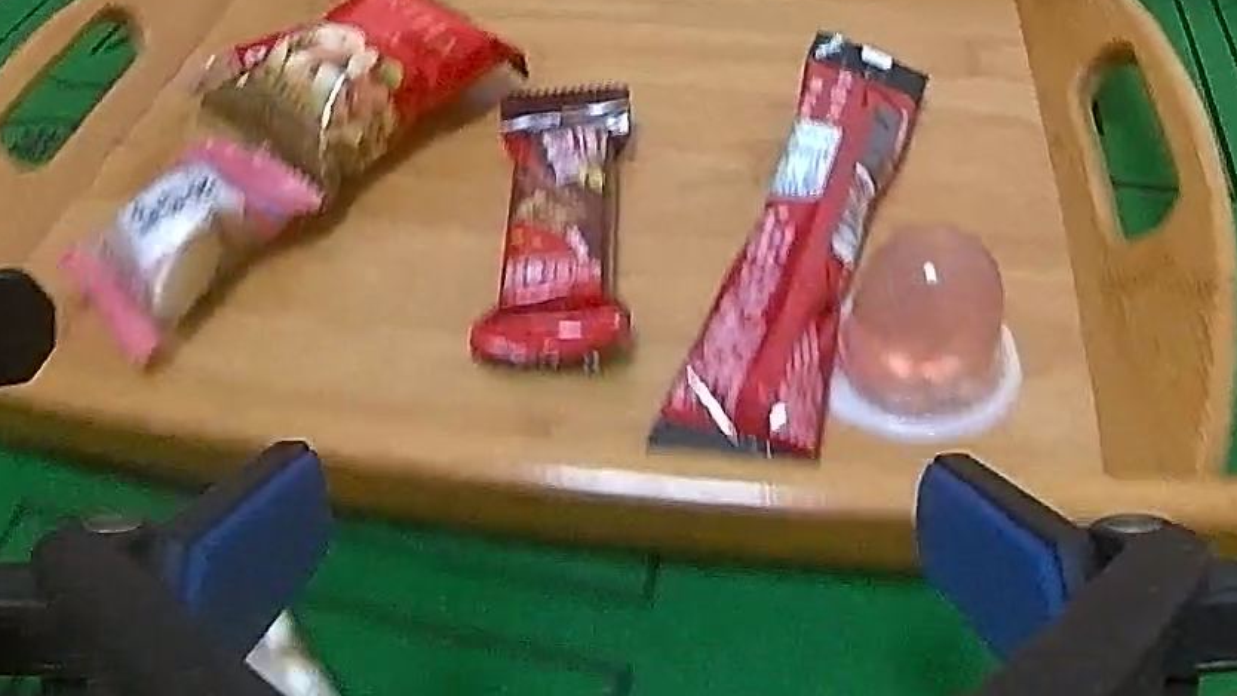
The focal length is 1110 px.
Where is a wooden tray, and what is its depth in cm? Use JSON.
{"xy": [1170, 80], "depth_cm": 27.9}
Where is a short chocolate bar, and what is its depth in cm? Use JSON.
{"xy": [558, 229], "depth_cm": 27.0}
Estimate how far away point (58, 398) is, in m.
0.231
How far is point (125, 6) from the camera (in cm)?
36.6
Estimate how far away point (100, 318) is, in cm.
27.7
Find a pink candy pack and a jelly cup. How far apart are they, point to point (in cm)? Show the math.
Pink candy pack: at (192, 236), depth: about 26.4 cm
Jelly cup: at (926, 340), depth: about 23.1 cm
Offset across the image: about 17.5 cm
Depth offset = 26.4 - 23.1 = 3.3 cm
Straight-line distance = sqrt(offset across the image^2 + depth offset^2) = sqrt(17.5^2 + 3.3^2) = 17.8 cm
